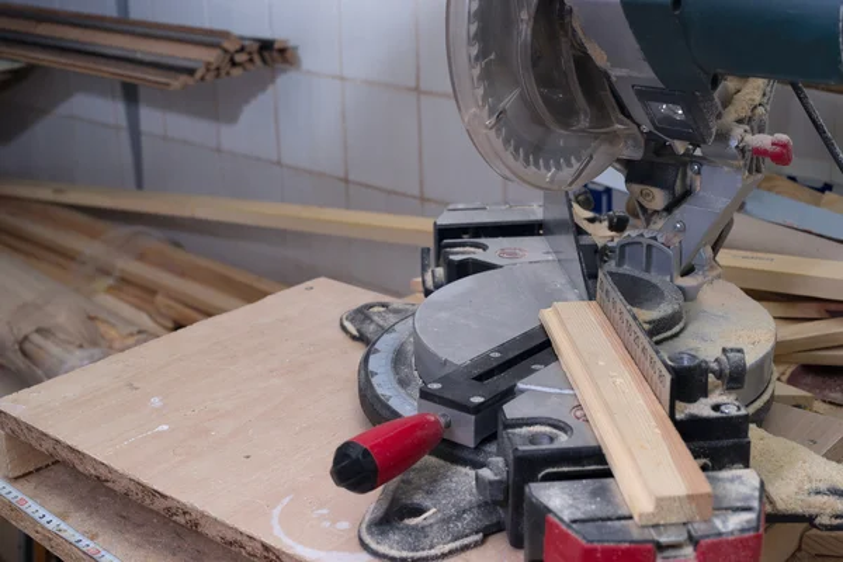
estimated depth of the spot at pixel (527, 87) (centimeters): 182.3
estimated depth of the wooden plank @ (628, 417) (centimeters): 153.6
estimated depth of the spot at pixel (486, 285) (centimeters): 194.6
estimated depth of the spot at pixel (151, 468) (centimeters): 176.1
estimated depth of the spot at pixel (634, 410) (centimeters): 154.8
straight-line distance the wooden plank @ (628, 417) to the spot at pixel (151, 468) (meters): 0.554
